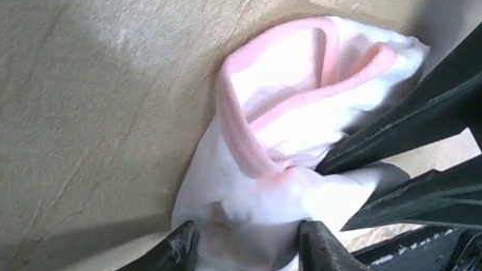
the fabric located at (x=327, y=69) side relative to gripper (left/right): right
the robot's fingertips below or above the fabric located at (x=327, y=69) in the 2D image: below
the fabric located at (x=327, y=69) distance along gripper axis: 0.044 meters
